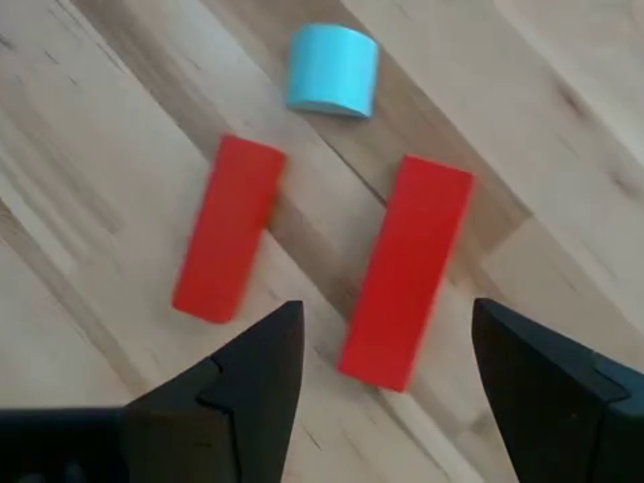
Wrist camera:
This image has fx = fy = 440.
What's the distance from my viewpoint to the teal block at x=332, y=70? Reply in plain English.
16.8 centimeters, roughly.
Estimate how far from the lens point x=623, y=399 is. Reply in plain English.
Point x=623, y=399 sits about 5.7 centimeters away.
What depth does the camera see point x=476, y=416 at? Reply in plain English.
Roughly 17.7 centimeters from the viewpoint.
